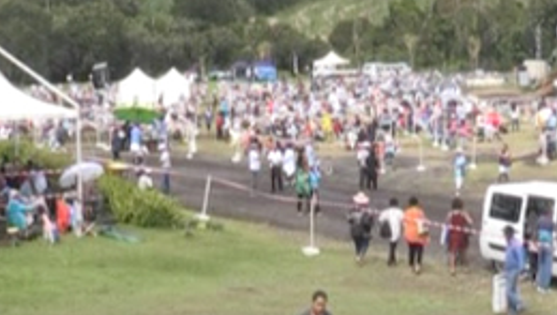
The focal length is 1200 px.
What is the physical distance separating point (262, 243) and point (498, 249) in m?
5.76

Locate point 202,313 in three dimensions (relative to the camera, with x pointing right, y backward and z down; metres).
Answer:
(-1.15, -18.18, 2.37)

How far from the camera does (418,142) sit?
45.8m

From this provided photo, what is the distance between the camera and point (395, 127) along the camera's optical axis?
49235mm

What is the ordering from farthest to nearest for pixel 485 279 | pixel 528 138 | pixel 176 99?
pixel 176 99
pixel 528 138
pixel 485 279

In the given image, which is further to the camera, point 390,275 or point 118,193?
point 118,193

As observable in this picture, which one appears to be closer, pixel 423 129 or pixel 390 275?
pixel 390 275

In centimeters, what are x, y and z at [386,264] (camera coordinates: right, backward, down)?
(206, -2267, 203)

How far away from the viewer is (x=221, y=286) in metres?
20.6

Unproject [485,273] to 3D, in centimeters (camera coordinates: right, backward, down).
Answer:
(377, -2168, 211)

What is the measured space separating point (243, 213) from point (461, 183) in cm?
693

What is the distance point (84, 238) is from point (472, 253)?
7907mm

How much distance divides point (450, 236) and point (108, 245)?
6959 mm

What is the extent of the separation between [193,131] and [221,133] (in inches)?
218

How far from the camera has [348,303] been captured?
742 inches

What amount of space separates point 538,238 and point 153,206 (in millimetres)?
9567

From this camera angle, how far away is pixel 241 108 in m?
58.4

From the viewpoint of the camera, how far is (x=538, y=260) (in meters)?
20.3

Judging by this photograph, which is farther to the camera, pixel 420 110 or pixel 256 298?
pixel 420 110

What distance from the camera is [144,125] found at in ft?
166

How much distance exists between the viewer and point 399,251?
79.6ft

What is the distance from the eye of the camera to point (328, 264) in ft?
74.4

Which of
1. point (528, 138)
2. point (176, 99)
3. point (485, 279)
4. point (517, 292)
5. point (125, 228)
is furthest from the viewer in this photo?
point (176, 99)
